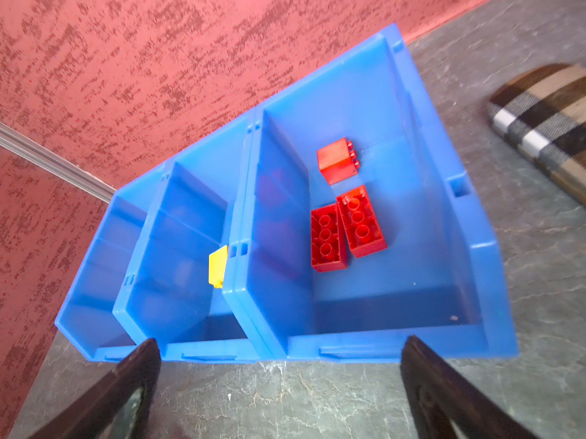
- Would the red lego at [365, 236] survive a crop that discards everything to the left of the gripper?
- Yes
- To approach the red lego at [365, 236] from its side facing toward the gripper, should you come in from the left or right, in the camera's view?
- Left
